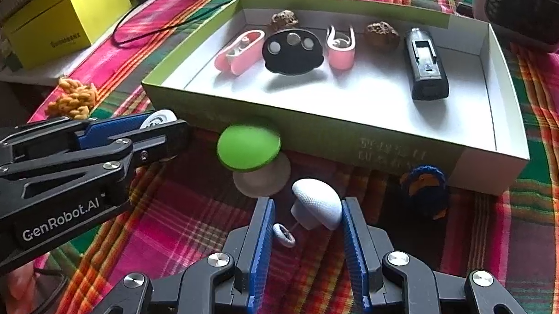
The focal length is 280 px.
Is pulling the green-topped mushroom toy at [251, 148] to the left in the photo a way to move it away from the blue knitted toy at [424, 189]? -> yes
Which side of the blue knitted toy at [424, 189] do I nudge, right or left, so it ends up closer to the middle of the image? -> right
